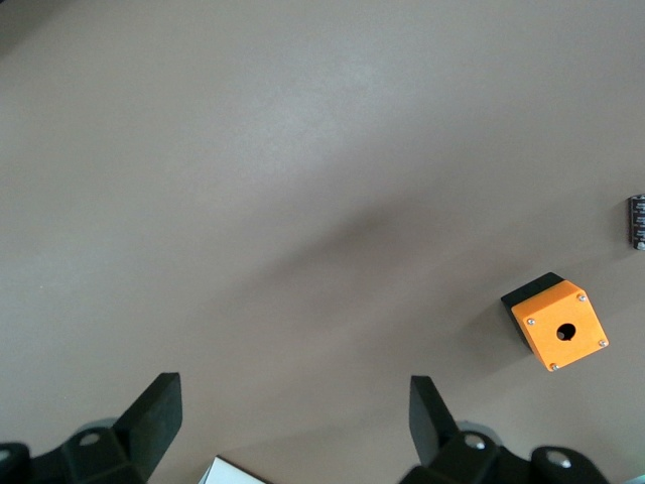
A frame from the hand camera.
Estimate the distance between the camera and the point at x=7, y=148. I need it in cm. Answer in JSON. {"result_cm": 45.8}
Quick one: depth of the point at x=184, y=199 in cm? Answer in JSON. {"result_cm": 46.9}
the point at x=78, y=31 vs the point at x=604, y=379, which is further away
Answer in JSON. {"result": "point at x=604, y=379"}
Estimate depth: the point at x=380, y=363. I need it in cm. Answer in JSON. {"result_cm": 52.1}
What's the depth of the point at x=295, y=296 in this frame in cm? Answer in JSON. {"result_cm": 49.8}
